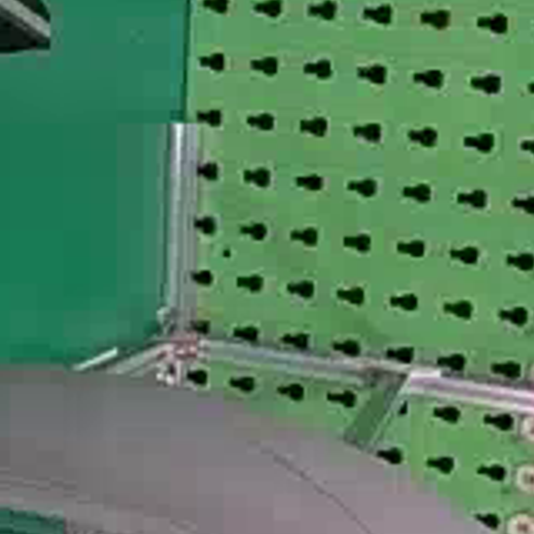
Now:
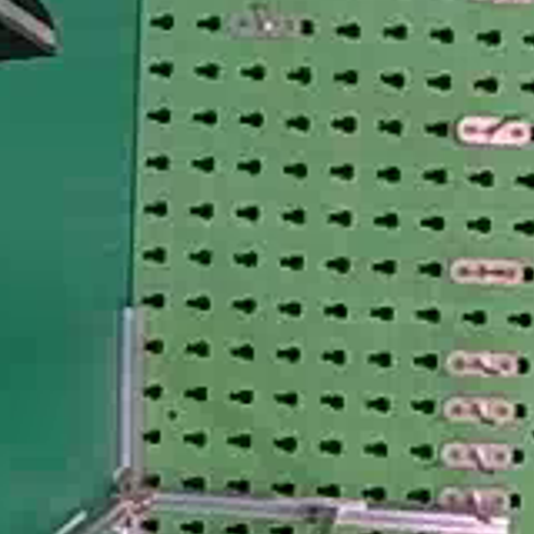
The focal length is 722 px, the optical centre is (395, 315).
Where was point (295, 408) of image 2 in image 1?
[367, 254]
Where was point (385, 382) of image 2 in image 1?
[476, 227]
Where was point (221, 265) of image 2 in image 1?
[290, 75]
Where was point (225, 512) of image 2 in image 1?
[279, 368]
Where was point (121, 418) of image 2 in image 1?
[168, 248]
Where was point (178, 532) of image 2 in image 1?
[226, 387]
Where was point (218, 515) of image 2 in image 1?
[271, 371]
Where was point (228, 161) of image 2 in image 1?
out of view
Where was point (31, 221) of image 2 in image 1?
out of view
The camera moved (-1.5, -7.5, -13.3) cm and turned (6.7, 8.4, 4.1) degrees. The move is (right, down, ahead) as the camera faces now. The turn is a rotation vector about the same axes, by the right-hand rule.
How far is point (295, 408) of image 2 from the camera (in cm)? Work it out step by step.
Match in image 1: (367, 254)
Lens distortion: small
Corrected for the turn = (367, 254) rotated by (-6.7, -8.4, -4.1) degrees = (258, 344)
Parallax in y = 344 - 408 = -64 px
Pixels from centre = 344 - 315 = 29 px
Depth = (focal length * move down - pixels from centre * move ahead) / parallax = (722 * (-7.5) - 29 * (-13.3)) / (-64) = (-5415 - (-385.7)) / (-64) = -5029.3 / (-64) = 78.6 cm
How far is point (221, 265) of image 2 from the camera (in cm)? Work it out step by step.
Match in image 1: (290, 75)
Lens distortion: small
Corrected for the turn = (290, 75) rotated by (-6.7, -8.4, -4.1) degrees = (170, 171)
Parallax in y = 171 - 265 = -94 px
Pixels from centre = 171 - 315 = -144 px
Depth = (focal length * move down - pixels from centre * move ahead) / parallax = (722 * (-7.5) - (-144) * (-13.3)) / (-94) = (-5415 - 1915.2) / (-94) = -7330.2 / (-94) = 78.0 cm
